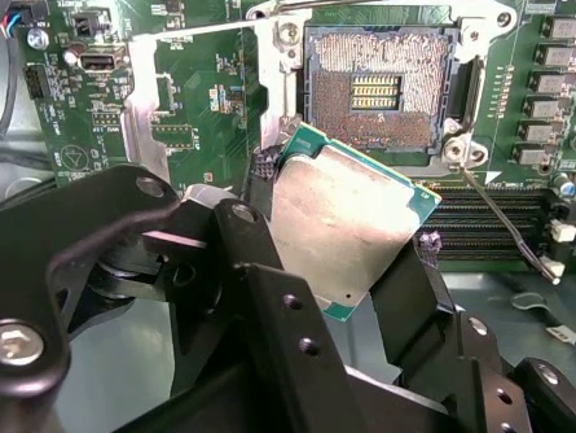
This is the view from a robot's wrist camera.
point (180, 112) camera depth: 8.7 inches
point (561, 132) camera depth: 8.6 inches
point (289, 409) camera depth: 2.7 inches
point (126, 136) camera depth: 8.9 inches
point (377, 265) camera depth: 6.0 inches
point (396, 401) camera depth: 3.4 inches
